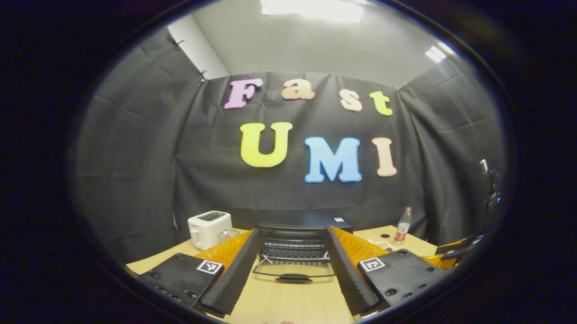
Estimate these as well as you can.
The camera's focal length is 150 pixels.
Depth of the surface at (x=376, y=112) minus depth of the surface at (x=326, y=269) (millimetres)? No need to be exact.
approximately 573 mm
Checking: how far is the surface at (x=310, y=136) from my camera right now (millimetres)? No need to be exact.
approximately 927 mm
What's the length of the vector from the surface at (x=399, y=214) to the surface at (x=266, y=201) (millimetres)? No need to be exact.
approximately 954 mm
